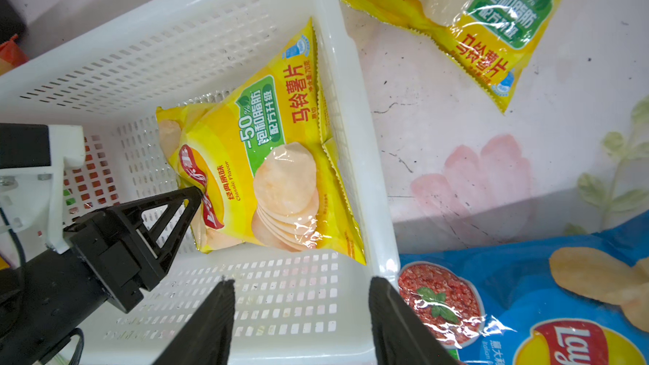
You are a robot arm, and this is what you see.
sideways move needed to align with the white basket at 180,33? Answer: Left 10 cm.
Would a 6 cm advance of the TCP along its approach vector fall short of the yellow potato chips bag at 267,166? Write 1 for yes and 0 for no. Answer: 1
I need the distance from the fingertips to the blue bag at 559,318. Answer: 21 cm.
Looking down the gripper's axis, how far ahead of the tips is the white basket at 180,33? Answer: 15 cm.
With a tolerance of 1 cm, is the gripper pointed at the yellow potato chips bag at 267,166? Write 1 for yes and 0 for no. Answer: 0
